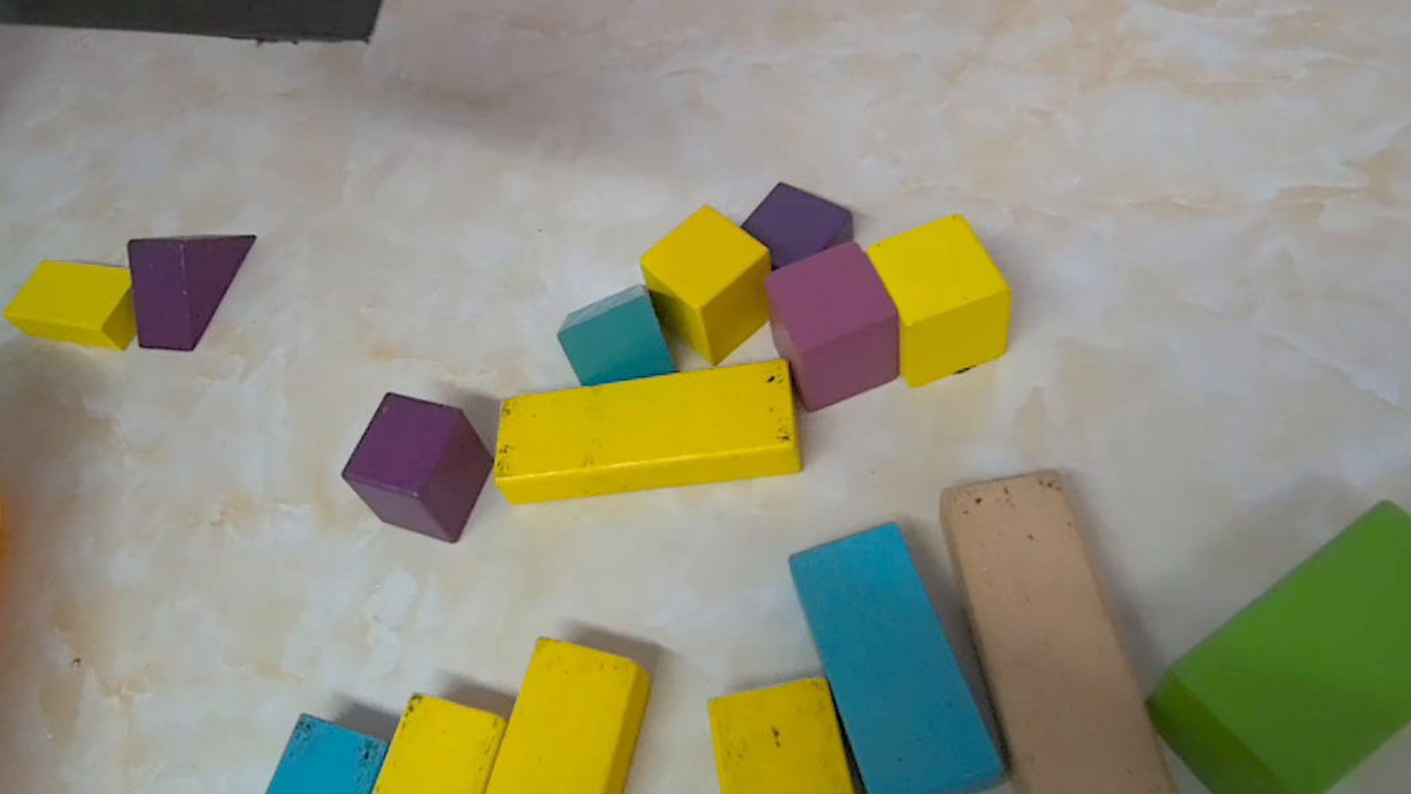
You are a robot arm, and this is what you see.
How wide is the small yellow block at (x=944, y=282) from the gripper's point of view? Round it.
Probably around 3 cm.
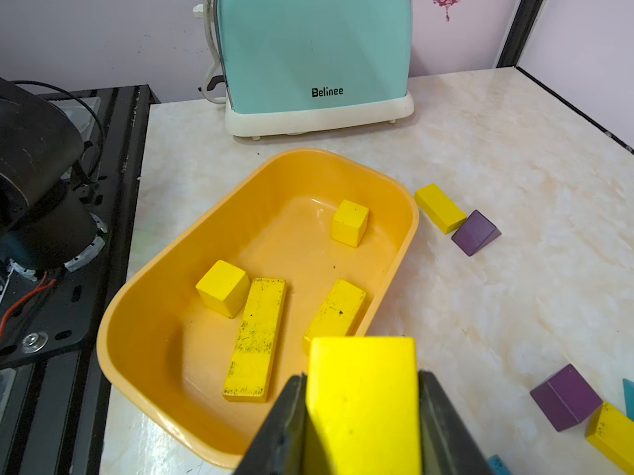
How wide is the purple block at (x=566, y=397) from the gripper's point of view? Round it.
Probably around 4 cm.
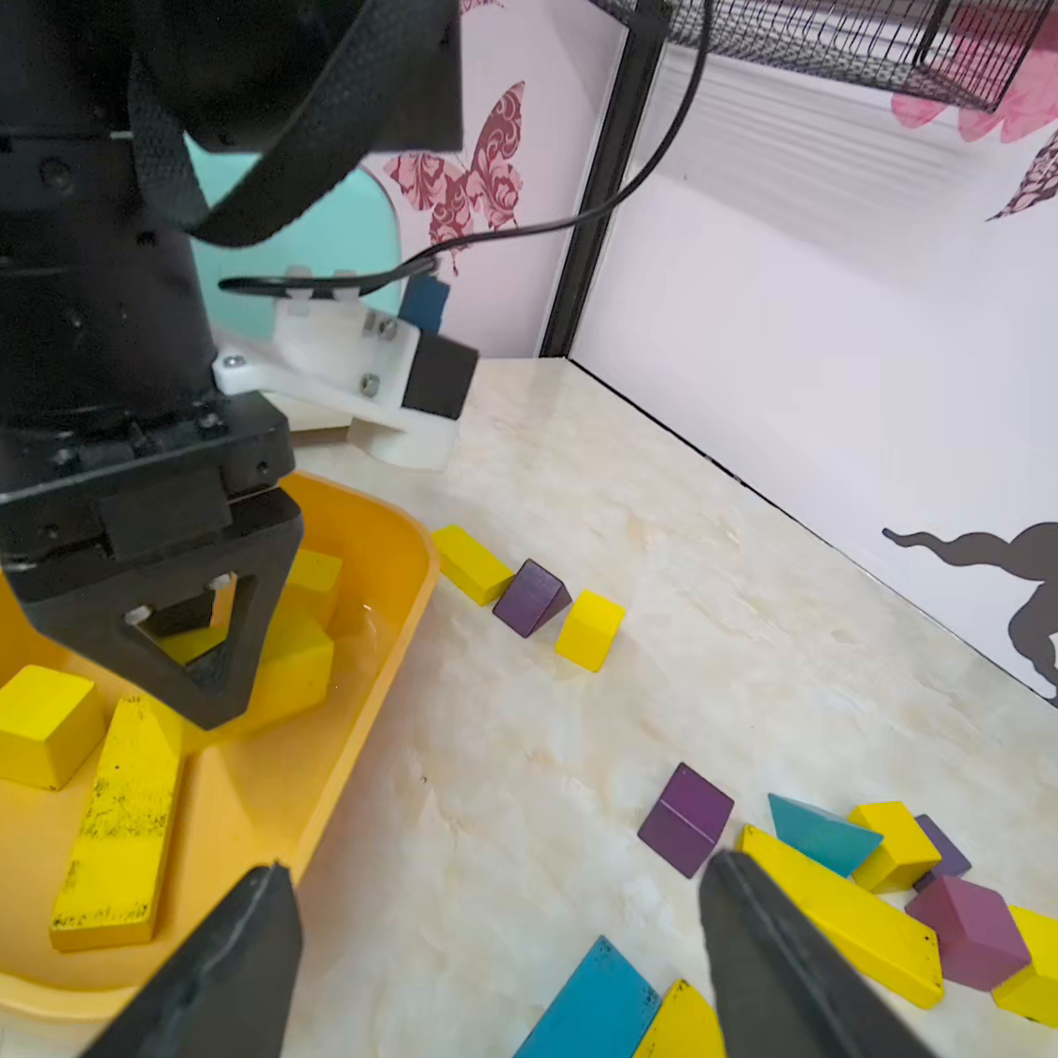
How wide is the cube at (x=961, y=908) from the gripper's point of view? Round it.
Probably around 4 cm.
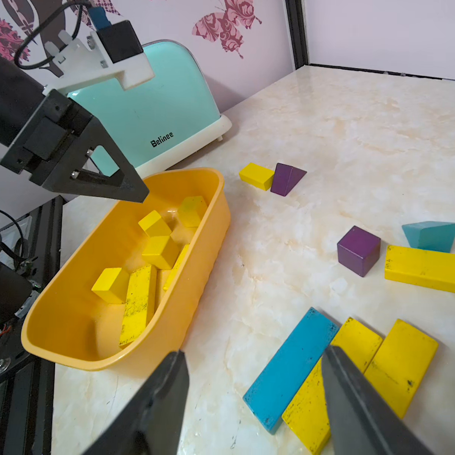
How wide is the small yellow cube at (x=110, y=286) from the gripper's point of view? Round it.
Probably around 4 cm.
